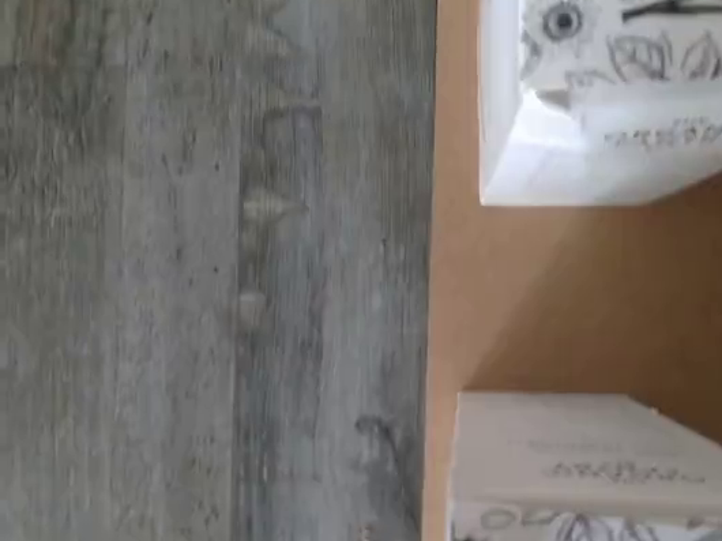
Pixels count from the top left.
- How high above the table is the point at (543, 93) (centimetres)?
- Roughly 18.2 cm
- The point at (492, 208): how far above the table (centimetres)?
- Roughly 0.0 cm
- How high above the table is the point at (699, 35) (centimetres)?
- Roughly 18.7 cm
